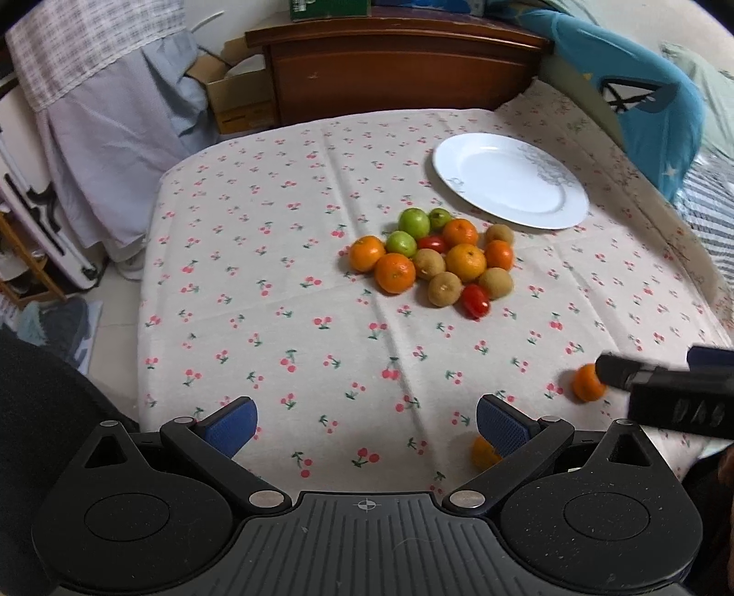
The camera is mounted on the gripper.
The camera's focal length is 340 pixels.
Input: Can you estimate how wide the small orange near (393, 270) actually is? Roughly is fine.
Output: approx. 33 mm
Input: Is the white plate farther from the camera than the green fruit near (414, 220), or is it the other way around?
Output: the white plate
